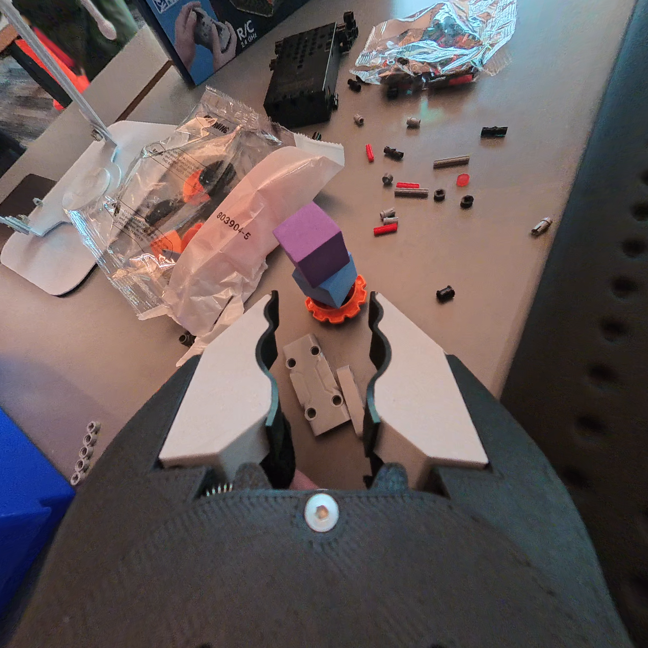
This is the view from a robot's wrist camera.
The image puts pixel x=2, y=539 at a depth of 133 mm.
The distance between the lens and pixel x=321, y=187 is 201 mm.
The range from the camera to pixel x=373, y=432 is 72 mm.
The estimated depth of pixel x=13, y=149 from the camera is 948 mm.
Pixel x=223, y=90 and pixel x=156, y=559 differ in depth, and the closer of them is pixel x=156, y=559.
